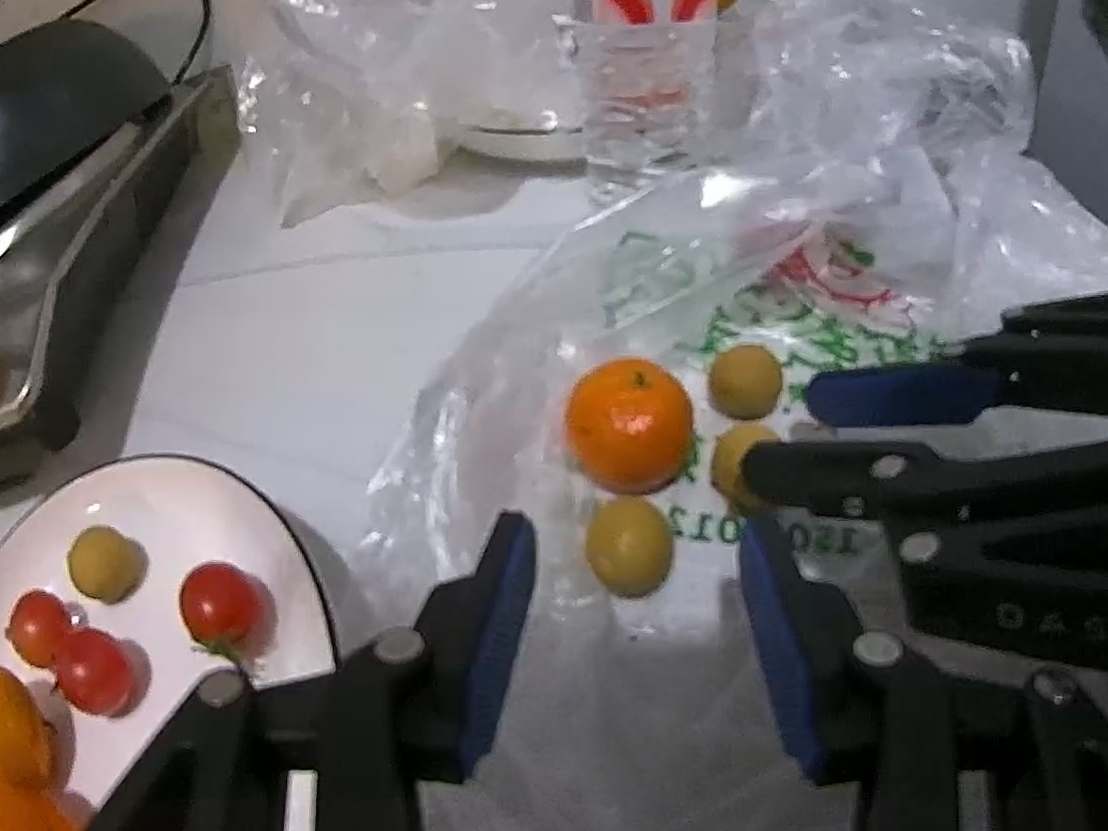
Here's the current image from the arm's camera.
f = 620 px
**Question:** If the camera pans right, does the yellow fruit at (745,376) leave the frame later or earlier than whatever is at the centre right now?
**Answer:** later

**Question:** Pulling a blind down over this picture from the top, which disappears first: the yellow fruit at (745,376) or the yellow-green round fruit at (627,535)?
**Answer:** the yellow fruit

